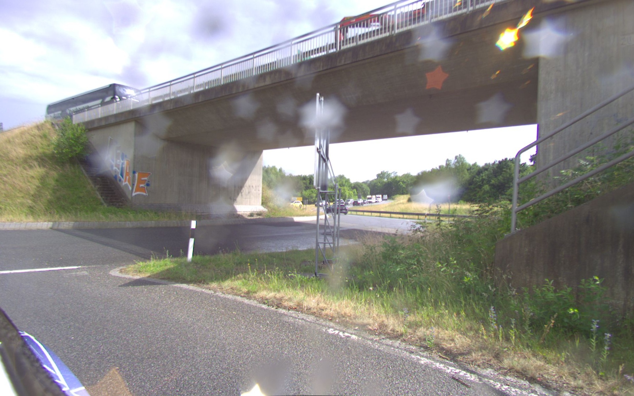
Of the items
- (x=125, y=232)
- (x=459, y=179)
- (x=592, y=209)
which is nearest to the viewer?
(x=592, y=209)

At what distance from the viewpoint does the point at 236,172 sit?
89.3 ft

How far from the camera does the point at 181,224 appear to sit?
647 inches

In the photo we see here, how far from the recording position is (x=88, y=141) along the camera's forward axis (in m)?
24.2

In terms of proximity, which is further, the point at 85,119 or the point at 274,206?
the point at 274,206

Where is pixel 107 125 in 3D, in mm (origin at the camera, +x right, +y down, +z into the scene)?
(-13641, -4586, 21929)

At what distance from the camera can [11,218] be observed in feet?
45.4

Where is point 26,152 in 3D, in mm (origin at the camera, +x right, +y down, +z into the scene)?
(-17841, -2709, 20572)

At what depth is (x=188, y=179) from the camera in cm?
2363

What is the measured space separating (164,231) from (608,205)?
14379 mm

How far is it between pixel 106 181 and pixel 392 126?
18.1m

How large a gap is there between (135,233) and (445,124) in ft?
49.6

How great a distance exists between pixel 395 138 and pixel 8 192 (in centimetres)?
2185

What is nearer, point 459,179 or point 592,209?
point 592,209

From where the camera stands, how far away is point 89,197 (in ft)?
62.5

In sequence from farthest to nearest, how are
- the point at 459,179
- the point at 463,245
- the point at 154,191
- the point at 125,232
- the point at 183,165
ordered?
the point at 459,179
the point at 183,165
the point at 154,191
the point at 125,232
the point at 463,245

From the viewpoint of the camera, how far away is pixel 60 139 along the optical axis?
2027 centimetres

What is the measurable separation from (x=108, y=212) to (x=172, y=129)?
19.1 ft

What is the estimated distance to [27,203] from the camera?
17.2m

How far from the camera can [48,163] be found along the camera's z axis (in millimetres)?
20218

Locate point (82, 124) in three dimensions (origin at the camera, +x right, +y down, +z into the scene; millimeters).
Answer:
(-14644, -4461, 20963)

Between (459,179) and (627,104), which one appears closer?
(627,104)

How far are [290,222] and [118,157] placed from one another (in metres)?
12.1
